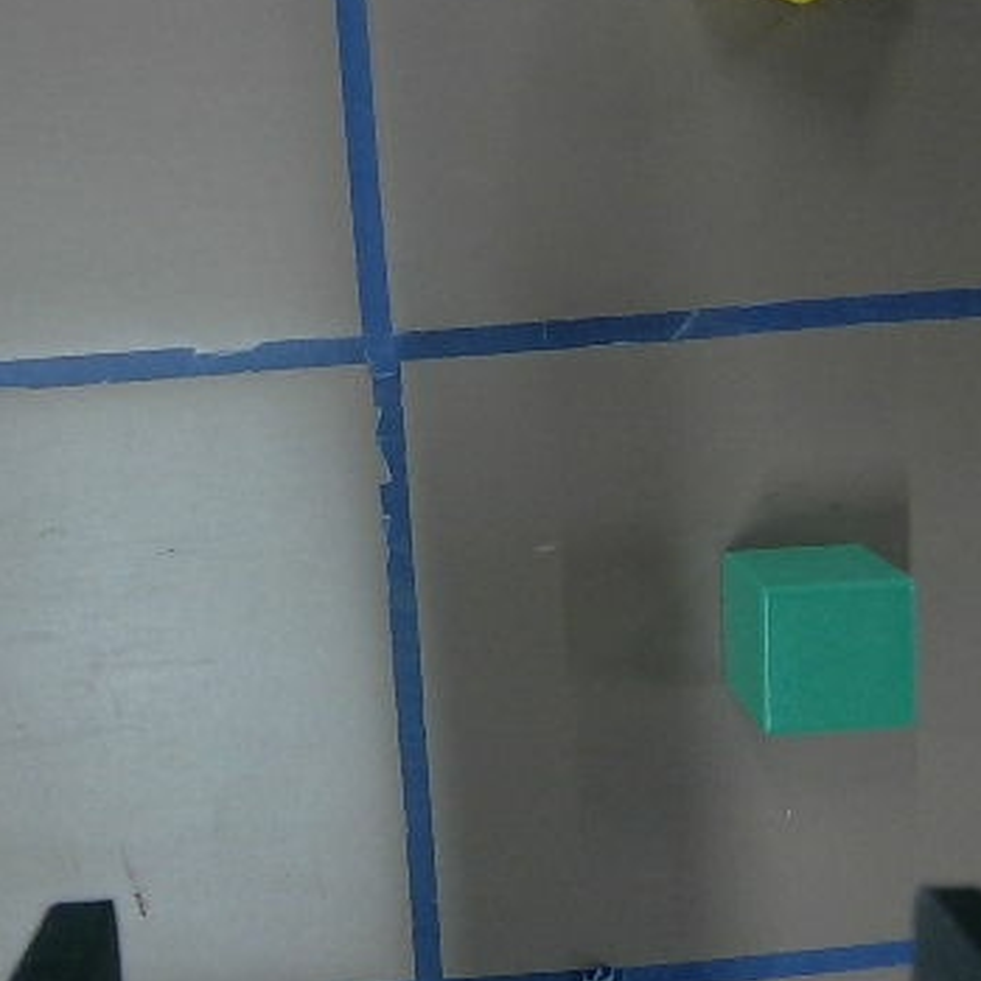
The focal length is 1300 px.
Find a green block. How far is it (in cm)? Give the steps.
Location: (819, 618)
Endpoints: (724, 640), (915, 640)
Size in pixels = 915 − 724 = 191 px
Actual size ≈ 6.2 cm
Depth = focal length × actual size ÷ size in pixels = 1300 × 6.2 ÷ 191 = 42.2 cm
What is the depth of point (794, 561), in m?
0.44
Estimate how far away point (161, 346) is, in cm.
43.9
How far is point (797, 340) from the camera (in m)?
0.45
